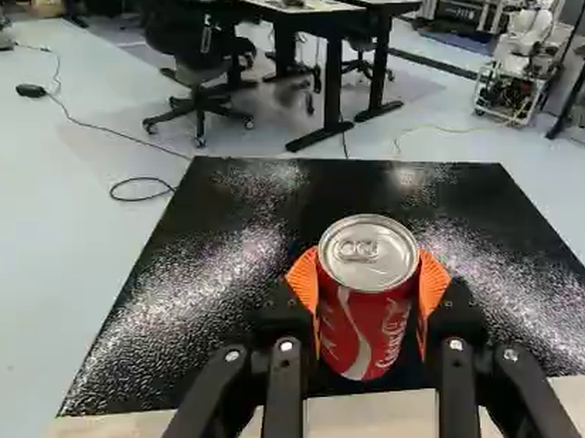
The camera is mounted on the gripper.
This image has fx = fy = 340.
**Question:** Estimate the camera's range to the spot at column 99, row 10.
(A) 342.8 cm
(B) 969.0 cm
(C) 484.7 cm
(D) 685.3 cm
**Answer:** C

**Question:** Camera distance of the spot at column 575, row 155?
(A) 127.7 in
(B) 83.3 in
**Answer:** B

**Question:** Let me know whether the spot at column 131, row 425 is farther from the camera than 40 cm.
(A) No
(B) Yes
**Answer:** A

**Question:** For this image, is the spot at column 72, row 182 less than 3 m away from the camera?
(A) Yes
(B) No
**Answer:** A

